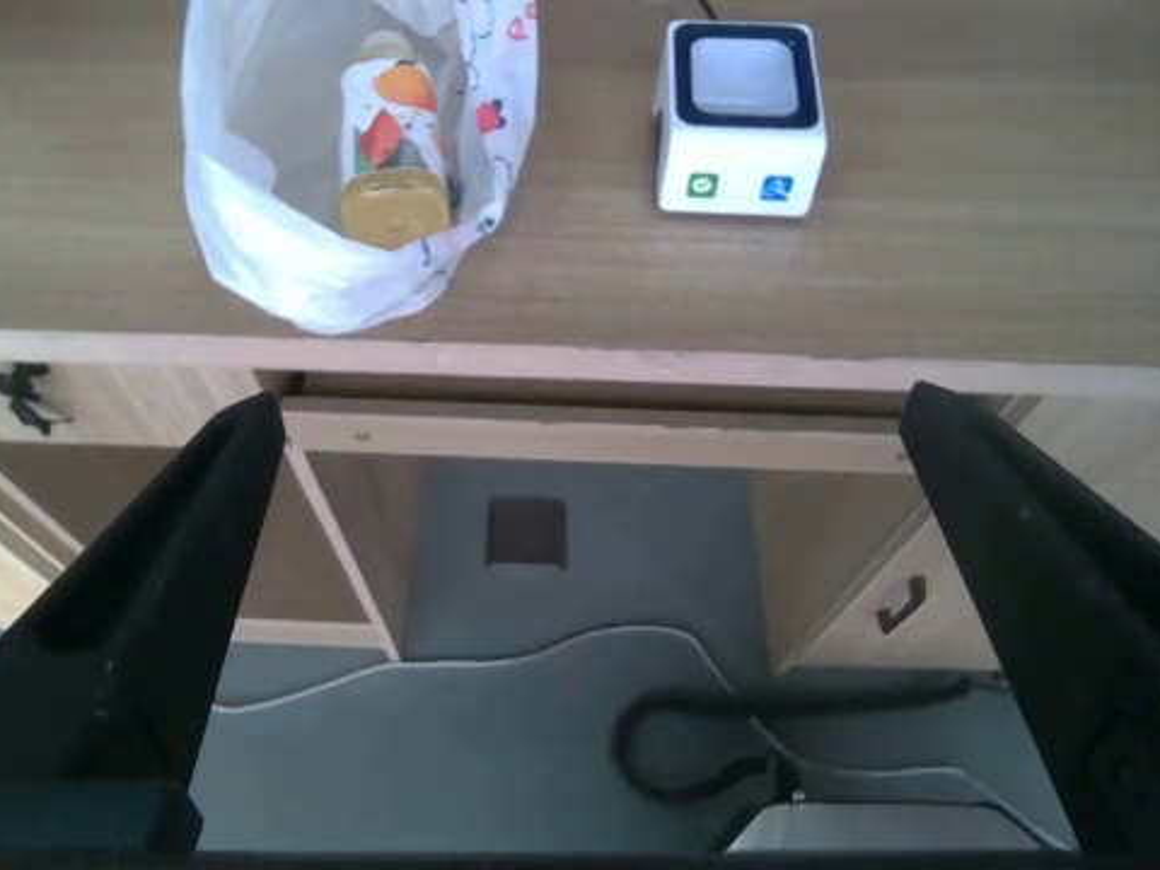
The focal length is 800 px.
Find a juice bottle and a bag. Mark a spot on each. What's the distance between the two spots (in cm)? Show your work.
Juice bottle: at (395, 146), depth ≈ 45.3 cm
Bag: at (264, 218), depth ≈ 38.7 cm
Difference in the image plane ≈ 8.1 cm
Depth difference = 45.3 - 38.7 = 6.6 cm
Distance = sqrt(difference in the image plane^2 + depth difference^2) = sqrt(8.1^2 + 6.6^2) = 10.4 cm
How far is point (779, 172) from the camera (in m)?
0.48
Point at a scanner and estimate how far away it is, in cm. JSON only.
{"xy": [738, 119], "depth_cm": 47.3}
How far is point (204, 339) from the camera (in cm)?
46.3
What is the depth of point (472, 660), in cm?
108.8
